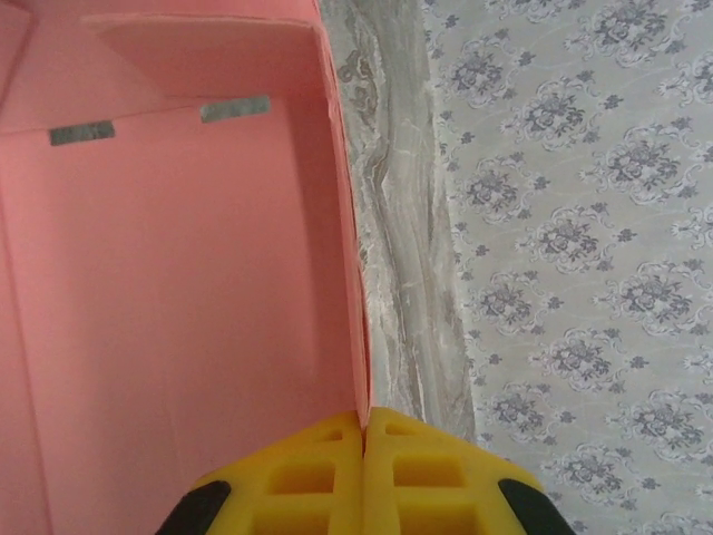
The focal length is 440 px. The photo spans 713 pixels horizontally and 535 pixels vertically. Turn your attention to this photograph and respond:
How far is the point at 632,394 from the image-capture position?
396 millimetres

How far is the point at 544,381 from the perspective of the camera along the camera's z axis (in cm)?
43.5

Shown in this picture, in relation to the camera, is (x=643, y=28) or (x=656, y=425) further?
(x=656, y=425)

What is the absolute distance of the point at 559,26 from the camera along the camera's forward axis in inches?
15.11

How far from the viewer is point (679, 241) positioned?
362 mm

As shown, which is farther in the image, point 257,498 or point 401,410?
point 401,410

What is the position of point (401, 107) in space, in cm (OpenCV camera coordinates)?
(3.5, -13.0, 35.2)

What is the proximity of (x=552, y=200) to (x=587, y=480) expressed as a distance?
279 mm

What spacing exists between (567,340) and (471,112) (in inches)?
9.60

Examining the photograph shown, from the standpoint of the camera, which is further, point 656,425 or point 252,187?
point 656,425

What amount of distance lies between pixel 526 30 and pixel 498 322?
0.281 m

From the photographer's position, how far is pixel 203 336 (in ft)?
0.449

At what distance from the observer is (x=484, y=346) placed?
1.520 feet

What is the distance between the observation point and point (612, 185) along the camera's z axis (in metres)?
0.381

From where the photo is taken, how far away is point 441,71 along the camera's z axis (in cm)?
44.4

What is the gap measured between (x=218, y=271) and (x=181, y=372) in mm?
34

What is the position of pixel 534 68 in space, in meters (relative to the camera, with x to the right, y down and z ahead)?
(0.163, -0.185, 0.399)
